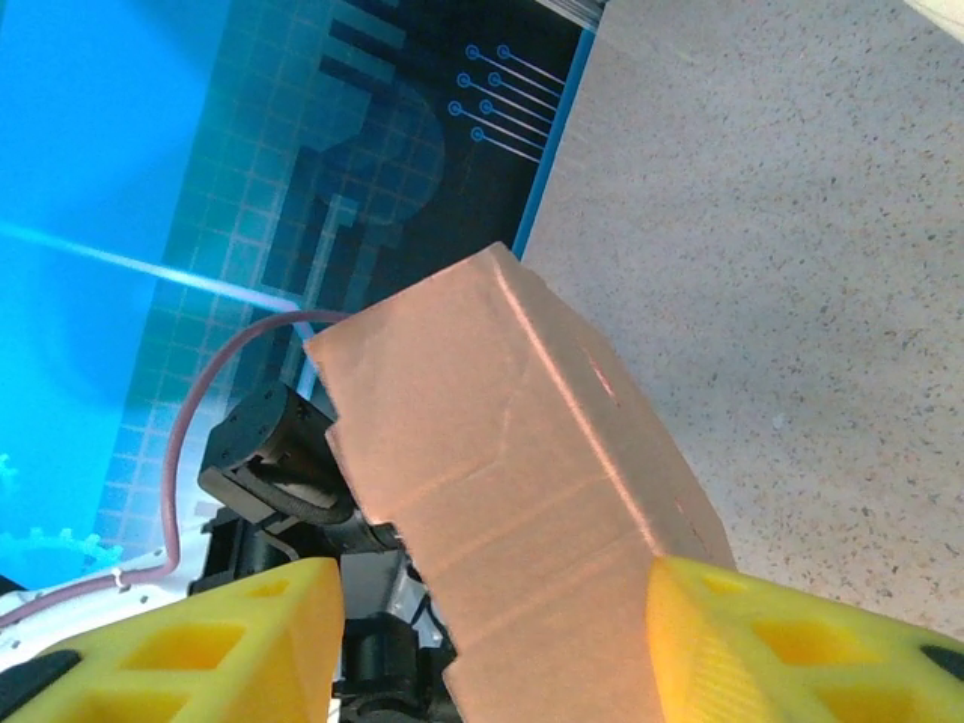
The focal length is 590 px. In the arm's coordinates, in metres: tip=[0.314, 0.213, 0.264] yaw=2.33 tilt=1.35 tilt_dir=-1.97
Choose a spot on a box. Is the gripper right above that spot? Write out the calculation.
Box: at (497, 433)
Spot straight below the gripper: right of the image
Offset right in the image ≈ 0.000 m
Offset up in the image ≈ 0.028 m
Image right, in the arm's axes = (cos(yaw), sin(yaw)) = (cos(2.33), sin(2.33)) = (-0.688, 0.725)
Image up, in the arm's axes = (-sin(yaw), cos(yaw)) = (-0.725, -0.688)
Move = offset right * image right + offset up * image up = 0.000 * (-0.688, 0.725) + 0.028 * (-0.725, -0.688) = (-0.020, -0.019) m
Goal = tip + move = (0.314, 0.213) + (-0.020, -0.019) = (0.294, 0.194) m
Distance to move = sqrt((-0.020)^2 + (-0.019)^2) = 0.028 m
Lined up (within 0.02 m)? 0.028 >= 0.02, so no
